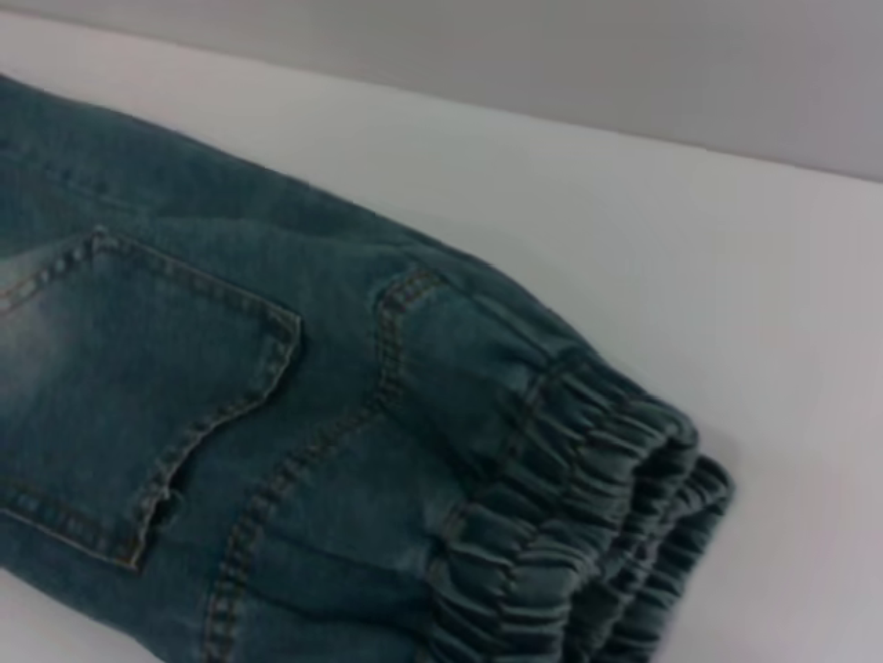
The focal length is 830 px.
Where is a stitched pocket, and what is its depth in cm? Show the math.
Position in the image: (133, 352)
Edge pixels: (43, 529), (170, 257)
Apparent span = √((170 − 43)² + (529 − 257)²) = 300 px
Real span ≈ 11.8 cm
Depth = focal length × real span / apparent span = 830 × 11.8 / 300 = 32.6 cm
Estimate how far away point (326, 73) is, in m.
0.467
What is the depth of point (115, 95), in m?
0.496
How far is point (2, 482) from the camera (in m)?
0.324
